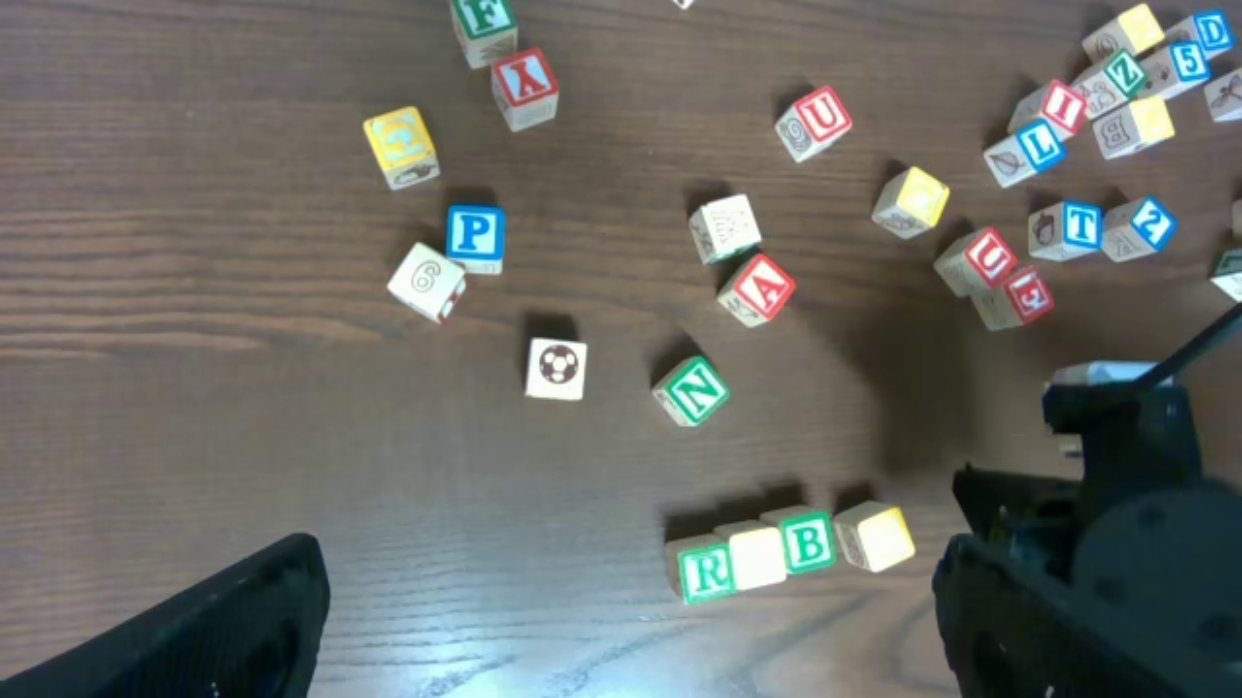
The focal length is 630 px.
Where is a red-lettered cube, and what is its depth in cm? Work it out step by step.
Position in the image: (977, 262)
Edges: (957, 240), (994, 285)
Apparent size = sqrt((994 - 957)^2 + (285 - 240)^2) = 58 px
Real size ≈ 3.7 cm
Depth = focal length * real size / apparent size = 630 * 3.7 / 58 = 40.2 cm
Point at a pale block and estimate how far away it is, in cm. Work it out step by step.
Position in the image: (878, 543)
Edges: (863, 504), (885, 568)
Apparent size = sqrt((885 - 863)^2 + (568 - 504)^2) = 68 px
Real size ≈ 3.7 cm
Depth = focal length * real size / apparent size = 630 * 3.7 / 68 = 34.3 cm
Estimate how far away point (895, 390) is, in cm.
40.9
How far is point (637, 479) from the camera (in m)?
0.371
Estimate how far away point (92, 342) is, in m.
0.327
